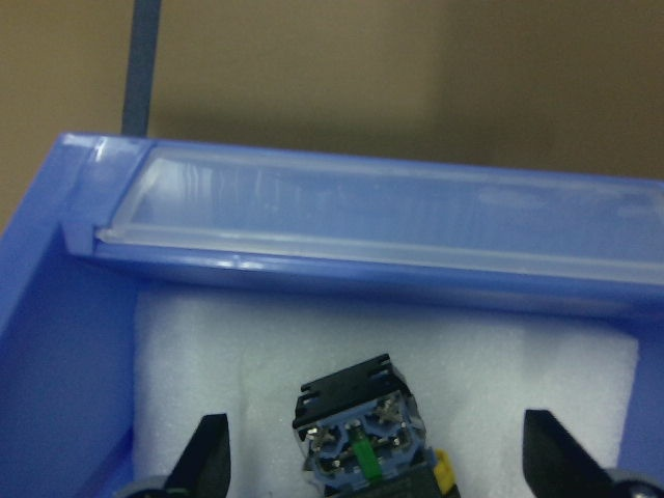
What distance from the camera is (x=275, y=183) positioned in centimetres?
13.3

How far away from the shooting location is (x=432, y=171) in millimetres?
137

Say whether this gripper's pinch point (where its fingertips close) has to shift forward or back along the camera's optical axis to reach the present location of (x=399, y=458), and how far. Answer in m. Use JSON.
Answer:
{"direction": "back", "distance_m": 0.022}

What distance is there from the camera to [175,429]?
0.17 metres

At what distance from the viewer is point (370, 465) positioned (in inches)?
5.45

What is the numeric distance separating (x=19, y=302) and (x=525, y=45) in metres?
0.17

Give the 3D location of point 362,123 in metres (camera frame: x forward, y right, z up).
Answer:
(0.176, 0.010, 0.046)

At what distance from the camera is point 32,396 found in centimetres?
11.6

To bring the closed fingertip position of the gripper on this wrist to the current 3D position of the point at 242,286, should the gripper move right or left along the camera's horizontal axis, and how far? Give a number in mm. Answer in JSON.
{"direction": "left", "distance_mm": 43}

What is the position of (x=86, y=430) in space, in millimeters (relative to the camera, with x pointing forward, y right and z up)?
(143, -75, -54)

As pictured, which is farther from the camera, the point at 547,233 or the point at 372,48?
the point at 372,48

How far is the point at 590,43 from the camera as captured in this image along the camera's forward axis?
171 millimetres

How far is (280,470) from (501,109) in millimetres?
150

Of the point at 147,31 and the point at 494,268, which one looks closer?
the point at 494,268

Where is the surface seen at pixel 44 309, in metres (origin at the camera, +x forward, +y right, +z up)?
(0.117, -0.071, -0.015)

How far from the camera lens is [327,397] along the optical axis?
0.491 ft

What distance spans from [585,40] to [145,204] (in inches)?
6.25

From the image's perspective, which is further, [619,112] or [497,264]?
[619,112]

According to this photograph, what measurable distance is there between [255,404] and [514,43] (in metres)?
0.16

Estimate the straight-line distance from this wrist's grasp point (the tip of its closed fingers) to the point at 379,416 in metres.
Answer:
0.02

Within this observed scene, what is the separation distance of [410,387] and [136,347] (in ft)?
0.32

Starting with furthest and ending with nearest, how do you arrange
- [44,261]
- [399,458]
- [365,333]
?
[365,333] > [399,458] > [44,261]

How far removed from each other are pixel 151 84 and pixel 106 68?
1.7 cm

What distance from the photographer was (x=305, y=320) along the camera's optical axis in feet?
0.55

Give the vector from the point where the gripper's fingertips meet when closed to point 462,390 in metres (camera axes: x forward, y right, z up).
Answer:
(0.007, 0.032, 0.009)

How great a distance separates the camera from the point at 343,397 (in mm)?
146

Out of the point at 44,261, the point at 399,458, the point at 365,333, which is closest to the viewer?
the point at 44,261
